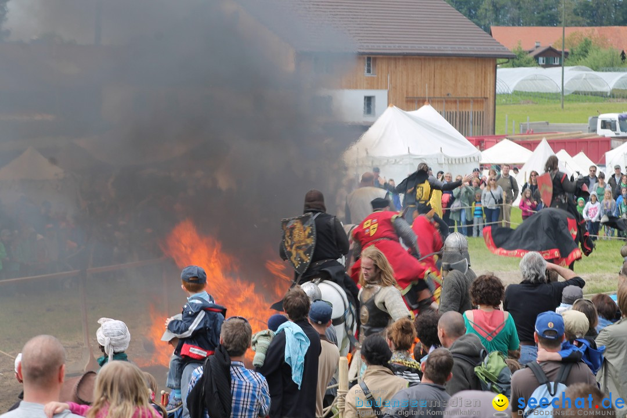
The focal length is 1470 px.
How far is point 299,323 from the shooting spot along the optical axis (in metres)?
9.50

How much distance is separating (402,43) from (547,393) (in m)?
58.9

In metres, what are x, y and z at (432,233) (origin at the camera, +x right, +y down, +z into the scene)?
(1.24, 0.25, 15.27)

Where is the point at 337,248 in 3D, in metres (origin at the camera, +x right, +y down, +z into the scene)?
(0.21, 0.35, 12.98)

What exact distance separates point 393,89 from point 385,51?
2.89m

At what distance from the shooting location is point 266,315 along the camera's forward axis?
17.6 metres

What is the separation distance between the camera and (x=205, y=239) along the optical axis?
66.7 ft

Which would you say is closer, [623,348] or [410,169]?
[623,348]

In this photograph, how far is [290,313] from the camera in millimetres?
9469

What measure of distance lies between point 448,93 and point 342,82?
41245 millimetres

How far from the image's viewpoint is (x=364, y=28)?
216 ft

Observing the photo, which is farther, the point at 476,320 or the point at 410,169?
the point at 410,169

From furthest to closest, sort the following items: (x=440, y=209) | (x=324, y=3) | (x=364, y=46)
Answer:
(x=364, y=46), (x=324, y=3), (x=440, y=209)

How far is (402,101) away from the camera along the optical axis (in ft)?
222

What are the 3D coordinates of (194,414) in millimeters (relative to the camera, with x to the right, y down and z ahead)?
(-657, 1130, 8070)

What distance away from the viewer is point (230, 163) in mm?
22078

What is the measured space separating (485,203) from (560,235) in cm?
1483

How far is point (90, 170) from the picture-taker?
21297mm

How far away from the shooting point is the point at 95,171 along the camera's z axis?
2130 cm

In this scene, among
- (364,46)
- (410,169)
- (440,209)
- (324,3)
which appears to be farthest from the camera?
(364,46)

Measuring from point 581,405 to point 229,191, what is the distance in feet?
53.3

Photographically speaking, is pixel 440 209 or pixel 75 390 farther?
pixel 440 209

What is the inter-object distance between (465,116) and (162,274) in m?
50.9
